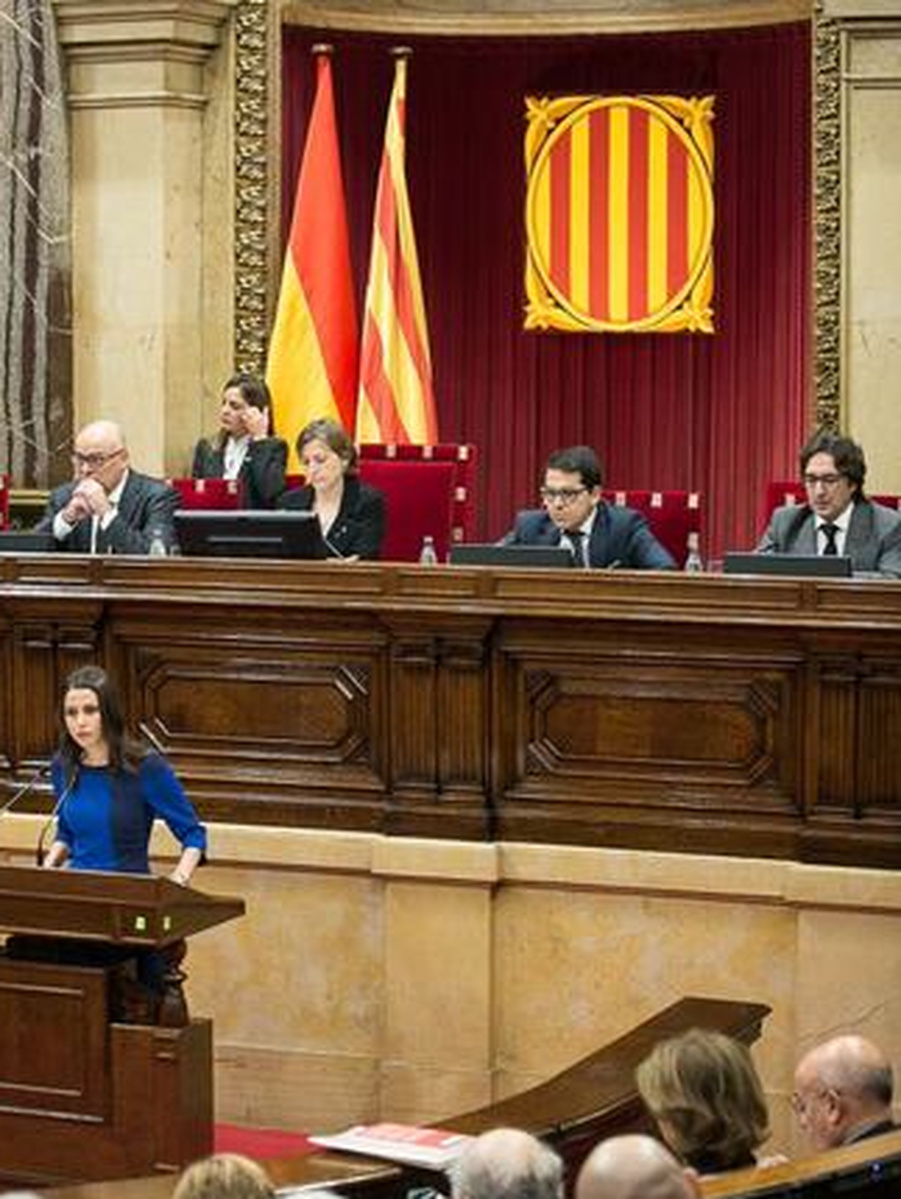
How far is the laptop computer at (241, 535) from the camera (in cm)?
1377.3
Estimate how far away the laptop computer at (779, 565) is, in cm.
1280.4
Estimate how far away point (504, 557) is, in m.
13.319
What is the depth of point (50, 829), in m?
12.385
